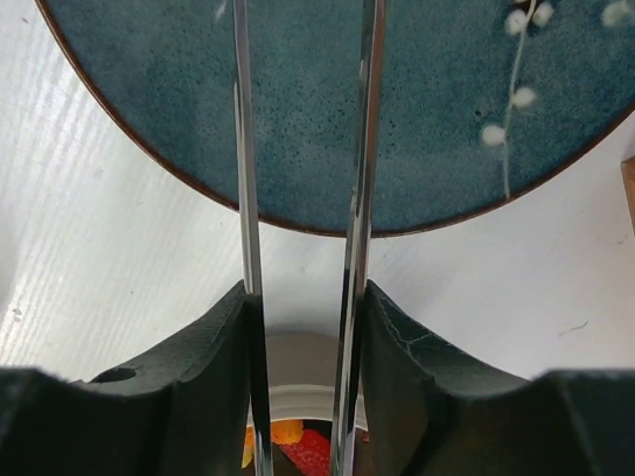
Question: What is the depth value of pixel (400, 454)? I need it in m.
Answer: Estimated at 0.070 meters.

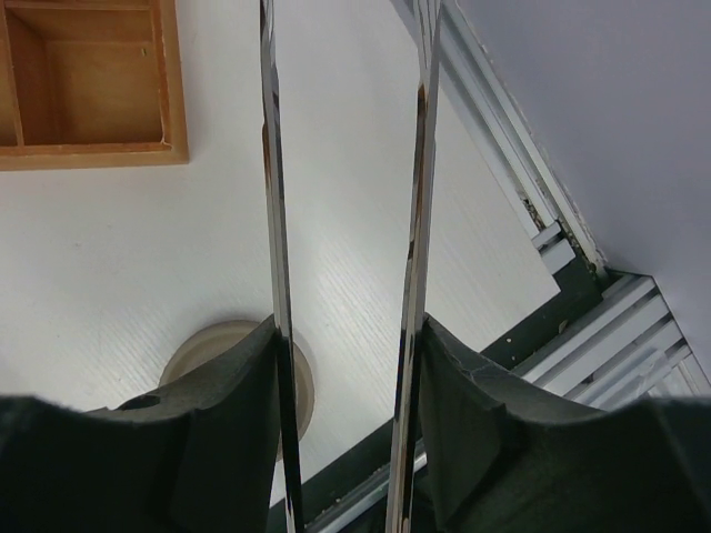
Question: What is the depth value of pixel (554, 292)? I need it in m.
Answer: Estimated at 0.383 meters.

